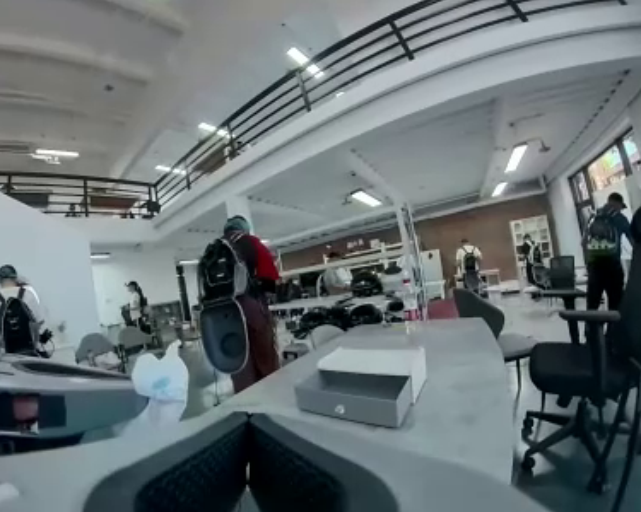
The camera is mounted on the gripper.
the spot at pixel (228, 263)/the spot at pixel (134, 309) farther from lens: spot at pixel (134, 309)
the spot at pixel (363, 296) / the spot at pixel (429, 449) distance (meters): 2.39
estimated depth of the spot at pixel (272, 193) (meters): 4.31
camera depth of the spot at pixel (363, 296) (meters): 2.73
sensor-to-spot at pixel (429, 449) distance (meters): 0.35
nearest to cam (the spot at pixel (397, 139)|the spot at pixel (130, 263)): spot at pixel (397, 139)
